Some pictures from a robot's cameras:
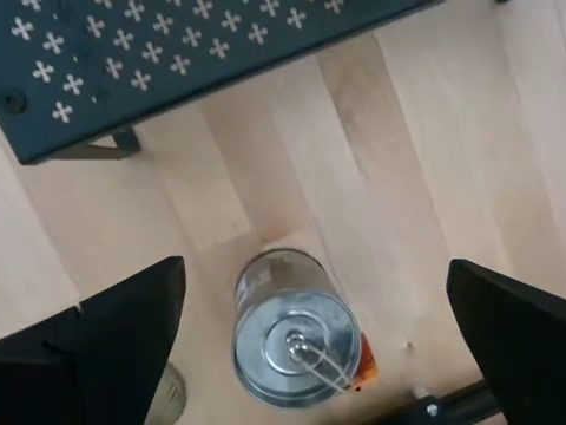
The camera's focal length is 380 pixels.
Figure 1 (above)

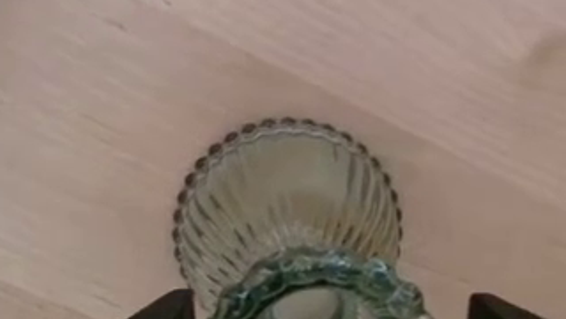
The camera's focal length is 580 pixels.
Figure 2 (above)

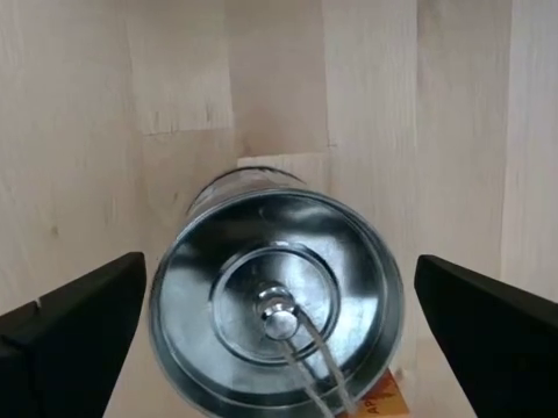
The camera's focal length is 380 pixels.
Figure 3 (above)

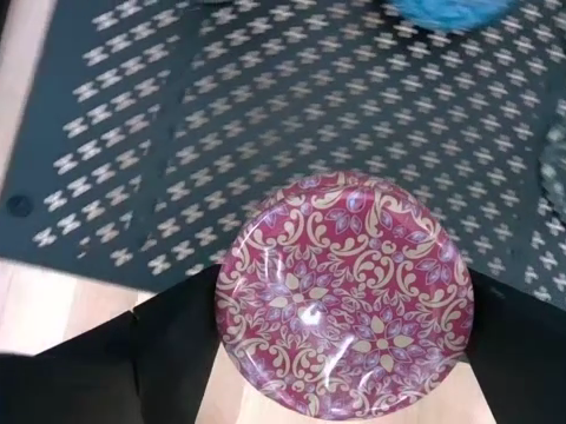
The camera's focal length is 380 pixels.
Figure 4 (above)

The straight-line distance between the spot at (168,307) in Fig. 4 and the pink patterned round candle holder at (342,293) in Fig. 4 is 3.9 cm.
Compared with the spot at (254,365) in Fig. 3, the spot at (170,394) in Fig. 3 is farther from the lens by 9.2 cm.
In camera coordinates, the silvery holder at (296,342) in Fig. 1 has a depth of 22.0 cm.
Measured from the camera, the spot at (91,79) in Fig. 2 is 16.8 cm away.
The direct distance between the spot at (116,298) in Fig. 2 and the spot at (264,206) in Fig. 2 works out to 6.2 cm.
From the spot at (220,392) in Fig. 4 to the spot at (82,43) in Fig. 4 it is 25.0 cm.
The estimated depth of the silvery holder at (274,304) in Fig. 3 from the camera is 10.6 cm.
